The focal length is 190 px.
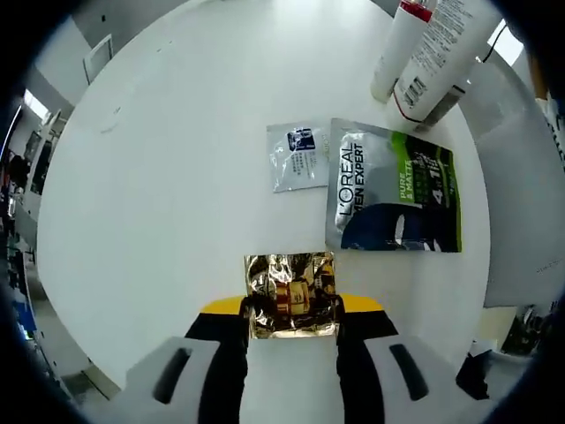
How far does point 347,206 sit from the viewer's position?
14.0cm

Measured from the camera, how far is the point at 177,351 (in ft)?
0.152

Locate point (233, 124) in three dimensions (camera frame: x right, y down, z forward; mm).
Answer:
(-52, -85, 162)

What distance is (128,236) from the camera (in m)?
0.143

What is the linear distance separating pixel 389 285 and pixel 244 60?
30.8cm

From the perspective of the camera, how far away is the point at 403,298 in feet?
0.412

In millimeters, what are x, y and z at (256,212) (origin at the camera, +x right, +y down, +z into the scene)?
(-24, 1, 144)

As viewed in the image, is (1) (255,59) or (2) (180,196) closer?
(2) (180,196)

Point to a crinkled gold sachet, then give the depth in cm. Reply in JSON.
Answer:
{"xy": [291, 300], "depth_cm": 11.4}

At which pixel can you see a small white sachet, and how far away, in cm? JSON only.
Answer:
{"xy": [298, 157], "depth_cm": 15.2}

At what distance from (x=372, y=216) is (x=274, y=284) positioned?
91 millimetres

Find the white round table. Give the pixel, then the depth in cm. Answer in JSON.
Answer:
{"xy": [177, 177], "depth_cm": 15.3}

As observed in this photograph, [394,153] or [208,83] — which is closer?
[394,153]

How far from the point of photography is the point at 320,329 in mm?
107

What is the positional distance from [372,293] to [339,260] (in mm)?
42

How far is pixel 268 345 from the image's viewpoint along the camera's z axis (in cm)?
12.2

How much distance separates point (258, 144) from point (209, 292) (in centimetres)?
13.2

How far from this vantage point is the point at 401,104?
122mm

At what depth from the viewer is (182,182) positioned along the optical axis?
15.2 cm

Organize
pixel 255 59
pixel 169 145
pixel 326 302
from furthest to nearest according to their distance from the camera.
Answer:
pixel 255 59 → pixel 169 145 → pixel 326 302
